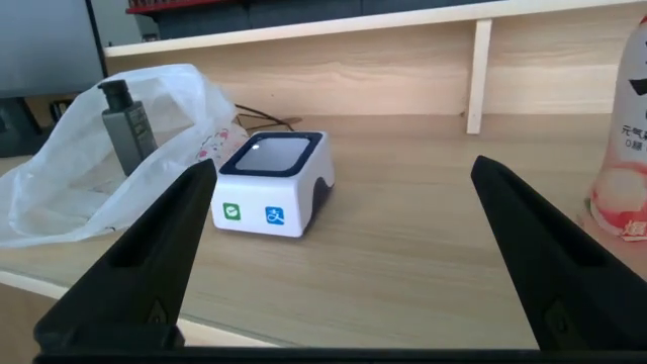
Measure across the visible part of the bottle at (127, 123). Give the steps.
Actual size ≈ 5.9 cm
Edges: (108, 131), (147, 116)
Apparent size = √((147 - 108)² + (131 - 116)²) = 42 px
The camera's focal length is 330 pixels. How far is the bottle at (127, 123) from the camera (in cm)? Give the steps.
Depth = focal length × actual size / apparent size = 330 × 5.9 / 42 = 46.4 cm
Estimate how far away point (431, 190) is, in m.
0.373
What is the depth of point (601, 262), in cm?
7.6
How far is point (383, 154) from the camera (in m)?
0.479
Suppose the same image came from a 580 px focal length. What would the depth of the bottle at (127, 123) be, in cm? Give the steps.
Depth = focal length × actual size / apparent size = 580 × 5.9 / 42 = 81.5 cm
